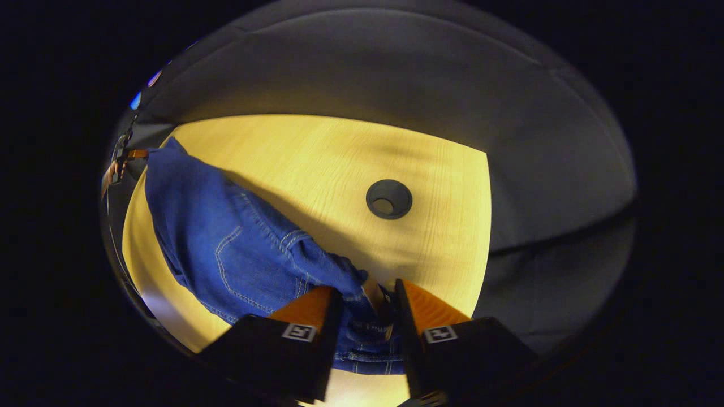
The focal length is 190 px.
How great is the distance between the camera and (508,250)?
12.39 inches

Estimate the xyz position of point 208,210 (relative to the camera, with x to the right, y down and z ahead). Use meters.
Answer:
(-0.166, 0.002, 0.142)

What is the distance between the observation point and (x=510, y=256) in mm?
306

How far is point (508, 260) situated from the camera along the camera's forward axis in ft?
1.011

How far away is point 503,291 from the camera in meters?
0.292

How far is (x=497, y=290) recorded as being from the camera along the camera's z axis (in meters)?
0.310

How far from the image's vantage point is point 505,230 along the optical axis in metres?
0.313

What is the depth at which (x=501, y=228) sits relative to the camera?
1.048 ft

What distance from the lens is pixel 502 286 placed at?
0.984 feet

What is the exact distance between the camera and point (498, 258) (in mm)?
341
